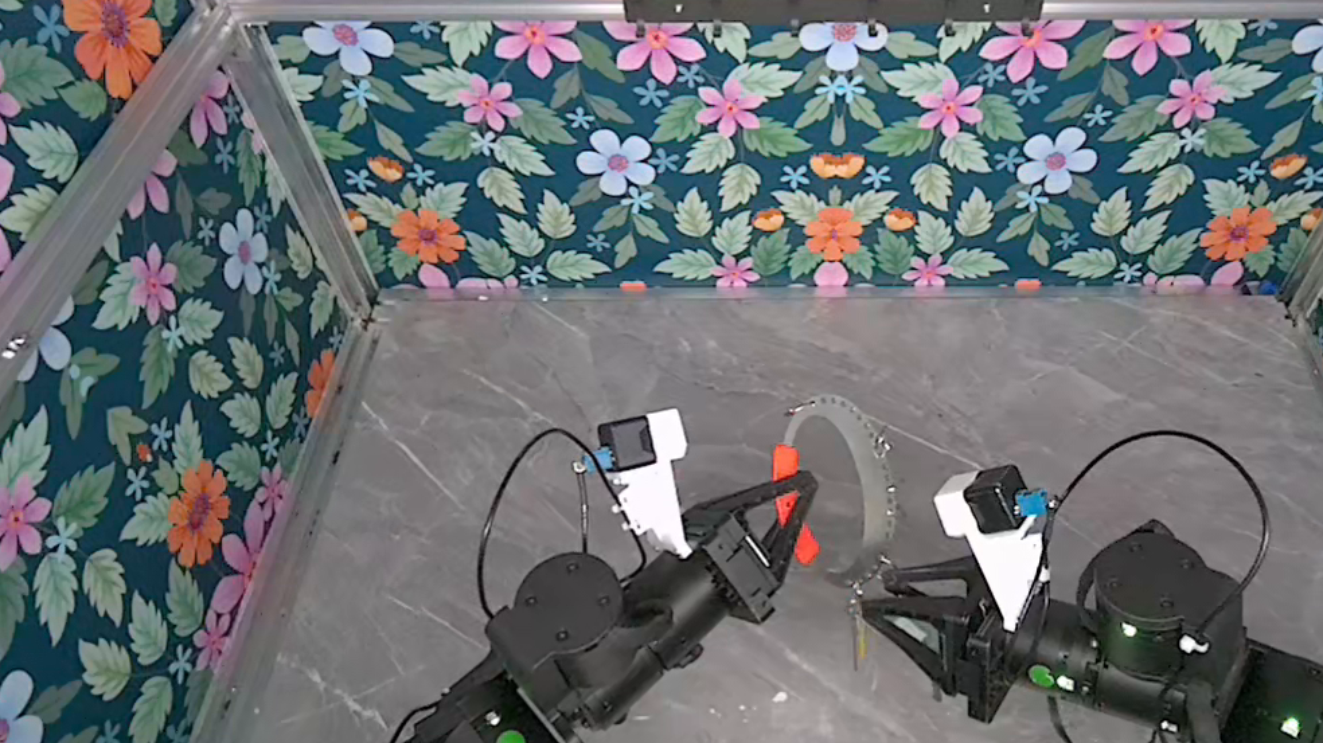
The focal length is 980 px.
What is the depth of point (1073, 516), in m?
1.035
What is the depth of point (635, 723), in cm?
89.6
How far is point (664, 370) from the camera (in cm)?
115.3
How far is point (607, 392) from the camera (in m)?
1.133
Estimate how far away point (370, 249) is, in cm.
122.3
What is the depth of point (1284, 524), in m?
1.031
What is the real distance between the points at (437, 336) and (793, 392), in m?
0.438
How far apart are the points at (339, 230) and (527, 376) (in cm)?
28.4
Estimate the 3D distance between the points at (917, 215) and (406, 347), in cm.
63.3
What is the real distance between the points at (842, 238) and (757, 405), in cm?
24.0
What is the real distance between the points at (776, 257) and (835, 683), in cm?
53.7
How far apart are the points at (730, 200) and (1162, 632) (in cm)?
79.3
